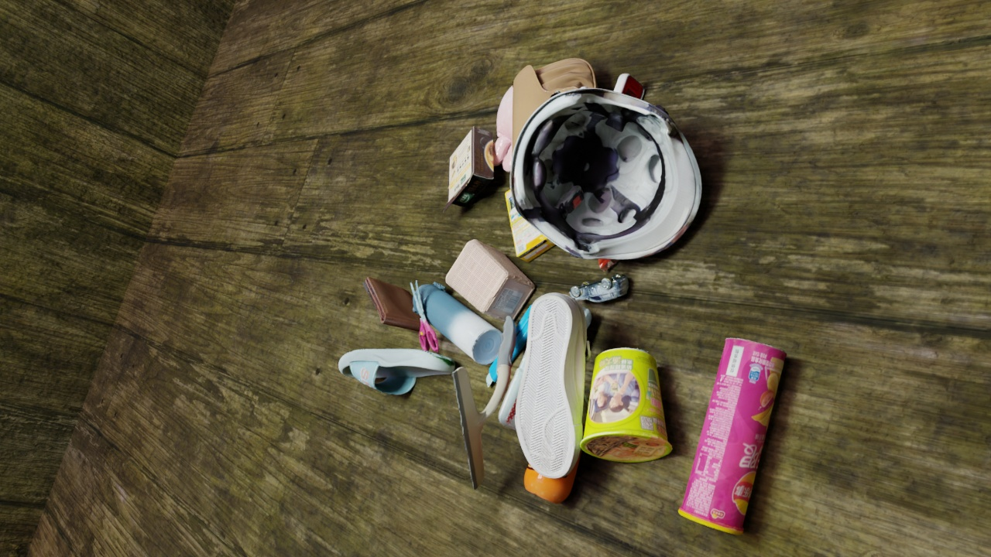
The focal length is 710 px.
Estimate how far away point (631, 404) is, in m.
0.852
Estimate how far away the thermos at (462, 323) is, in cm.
121.6
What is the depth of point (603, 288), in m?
1.016
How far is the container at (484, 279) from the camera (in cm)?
116.4
